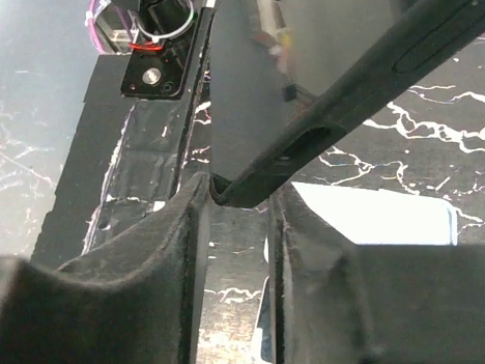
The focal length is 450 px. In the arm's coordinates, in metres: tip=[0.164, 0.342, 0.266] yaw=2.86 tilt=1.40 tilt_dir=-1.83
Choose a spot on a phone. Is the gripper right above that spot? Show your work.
Phone: pixel (357, 0)
Spot straight below the gripper: (238, 182)
Error right in the image ≈ 0.037 m
Error up in the image ≈ -0.004 m
Image right, in the arm's axes = (cos(yaw), sin(yaw)) = (cos(2.86), sin(2.86)) = (-0.961, 0.278)
Image up, in the arm's axes = (-sin(yaw), cos(yaw)) = (-0.278, -0.961)
Move = error right × image right + error up × image up = 0.037 × (-0.961, 0.278) + (-0.004) × (-0.278, -0.961) = (-0.034, 0.014) m
Target = tip + move = (0.164, 0.342) + (-0.034, 0.014) = (0.130, 0.356) m
Distance to move = √((-0.034)² + 0.014²) = 0.037 m
Lined up (within 0.02 m)? 0.037 ≥ 0.02, so no
